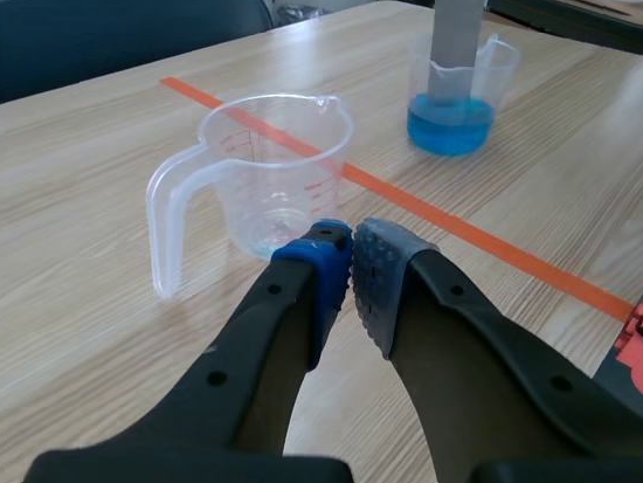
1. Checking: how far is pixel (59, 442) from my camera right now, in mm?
It's roughly 208mm from the lens.
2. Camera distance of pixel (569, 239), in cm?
33.9cm.
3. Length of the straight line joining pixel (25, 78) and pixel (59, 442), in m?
Roughly 0.515m in a straight line.
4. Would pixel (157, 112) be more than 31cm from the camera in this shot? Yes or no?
yes
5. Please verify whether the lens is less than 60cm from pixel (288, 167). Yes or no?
yes
